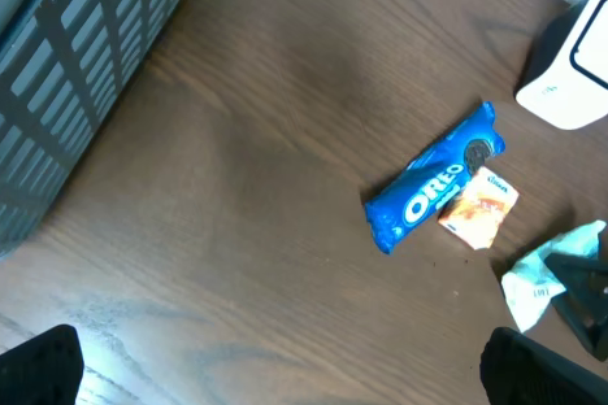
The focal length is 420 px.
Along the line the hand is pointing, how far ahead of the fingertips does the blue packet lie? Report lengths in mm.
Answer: Roughly 311 millimetres ahead of the tips.
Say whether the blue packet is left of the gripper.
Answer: No
